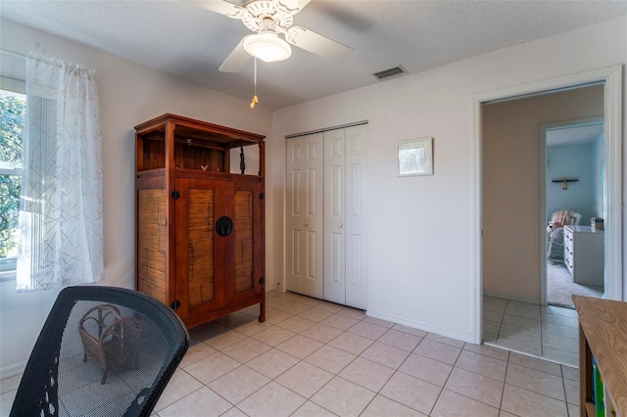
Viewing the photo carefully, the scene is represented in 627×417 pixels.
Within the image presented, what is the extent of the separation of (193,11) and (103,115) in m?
1.19

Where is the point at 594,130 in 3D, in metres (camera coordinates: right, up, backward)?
(3.98, 1.10, -3.96)

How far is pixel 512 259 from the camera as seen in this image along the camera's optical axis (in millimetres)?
3434

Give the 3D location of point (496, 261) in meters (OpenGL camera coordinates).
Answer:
(2.32, -0.68, -3.54)

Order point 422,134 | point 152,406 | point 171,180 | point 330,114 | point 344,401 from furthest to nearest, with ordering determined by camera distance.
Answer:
point 330,114 > point 422,134 > point 171,180 > point 344,401 > point 152,406

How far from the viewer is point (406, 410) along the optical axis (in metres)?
1.62

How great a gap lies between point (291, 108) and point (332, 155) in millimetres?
892

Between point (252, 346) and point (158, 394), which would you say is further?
point (252, 346)

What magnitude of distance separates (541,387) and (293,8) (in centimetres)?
270

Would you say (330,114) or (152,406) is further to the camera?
(330,114)

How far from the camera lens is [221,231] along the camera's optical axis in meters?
2.46

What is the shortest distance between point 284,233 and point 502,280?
112 inches

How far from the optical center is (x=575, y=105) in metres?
3.07

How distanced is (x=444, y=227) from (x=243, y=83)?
8.04 feet

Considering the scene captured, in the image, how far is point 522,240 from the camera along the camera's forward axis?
3365mm

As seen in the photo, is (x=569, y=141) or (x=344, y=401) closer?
(x=344, y=401)

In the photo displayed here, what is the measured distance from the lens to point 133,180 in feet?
8.16

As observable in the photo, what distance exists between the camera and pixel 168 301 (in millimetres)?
2094

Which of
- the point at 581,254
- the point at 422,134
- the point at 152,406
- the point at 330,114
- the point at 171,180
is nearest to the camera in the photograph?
the point at 152,406

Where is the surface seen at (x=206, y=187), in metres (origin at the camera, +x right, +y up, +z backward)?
(-0.90, 0.18, -2.34)

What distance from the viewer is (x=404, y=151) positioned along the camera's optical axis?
2.73 meters

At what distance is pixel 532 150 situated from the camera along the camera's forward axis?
3.30 m

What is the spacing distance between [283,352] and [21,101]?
266 centimetres
